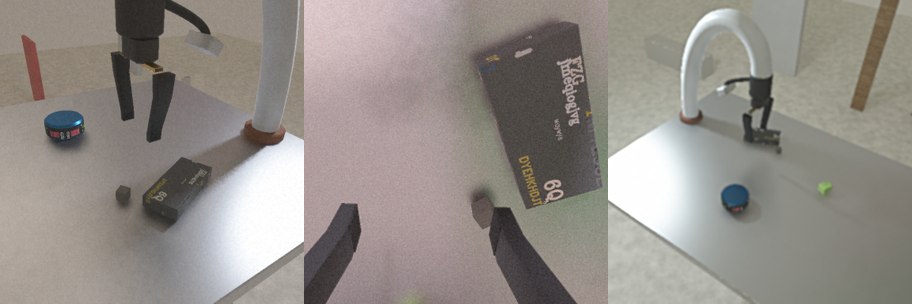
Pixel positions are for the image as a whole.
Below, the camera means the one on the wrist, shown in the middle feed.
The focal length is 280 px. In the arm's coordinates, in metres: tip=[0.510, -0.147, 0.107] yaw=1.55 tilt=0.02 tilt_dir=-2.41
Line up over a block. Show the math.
Block: pixel (483, 212)
Spot straight below the gripper: (428, 146)
Gap right in the picture ~ 0.050 m
Gap up in the picture ~ -0.056 m
Picture right, in the arm's axes = (cos(yaw), sin(yaw)) = (cos(1.55), sin(1.55)) = (0.021, 1.000)
Picture up, in the arm's axes = (-sin(yaw), cos(yaw)) = (-1.000, 0.021)
Move = gap right * picture right + gap up * picture up = 0.050 * (0.021, 1.000) + (-0.056) * (-1.000, 0.021) = (0.057, 0.049) m
New position = tip + move = (0.510, -0.147) + (0.057, 0.049) = (0.567, -0.098) m
Length of the move = sqrt(0.057**2 + 0.049**2) = 0.075 m
Lined up before moving (within 0.02 m)? 0.075 >= 0.02, so no
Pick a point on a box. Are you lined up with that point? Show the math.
Box: pixel (543, 114)
Spot straight below the gripper: (428, 146)
Gap right in the picture ~ 0.080 m
Gap up in the picture ~ 0.042 m
Picture right, in the arm's axes = (cos(yaw), sin(yaw)) = (cos(1.55), sin(1.55)) = (0.021, 1.000)
Picture up, in the arm's axes = (-sin(yaw), cos(yaw)) = (-1.000, 0.021)
Move = gap right * picture right + gap up * picture up = 0.080 * (0.021, 1.000) + 0.042 * (-1.000, 0.021) = (-0.040, 0.081) m
New position = tip + move = (0.510, -0.147) + (-0.040, 0.081) = (0.470, -0.066) m
Length of the move = sqrt((-0.040)**2 + 0.081**2) = 0.090 m
Lined up (within 0.02 m)? 0.090 >= 0.02, so no
